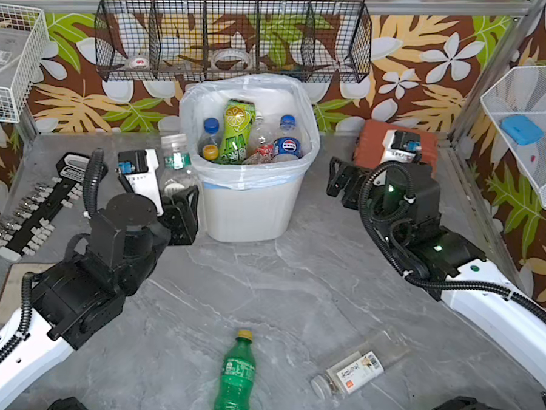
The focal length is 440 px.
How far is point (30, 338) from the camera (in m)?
0.452
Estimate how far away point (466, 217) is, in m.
1.068
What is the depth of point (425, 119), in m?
1.234
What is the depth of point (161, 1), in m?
0.922
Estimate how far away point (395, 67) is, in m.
1.094
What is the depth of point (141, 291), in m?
0.945
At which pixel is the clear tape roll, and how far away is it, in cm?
(226, 59), 99.8 cm
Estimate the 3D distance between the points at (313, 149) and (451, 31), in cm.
50.5
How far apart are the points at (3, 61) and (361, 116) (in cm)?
88.6
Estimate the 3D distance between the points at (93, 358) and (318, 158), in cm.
57.3
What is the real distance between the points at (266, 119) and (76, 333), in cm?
63.9
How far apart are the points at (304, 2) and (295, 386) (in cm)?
76.1
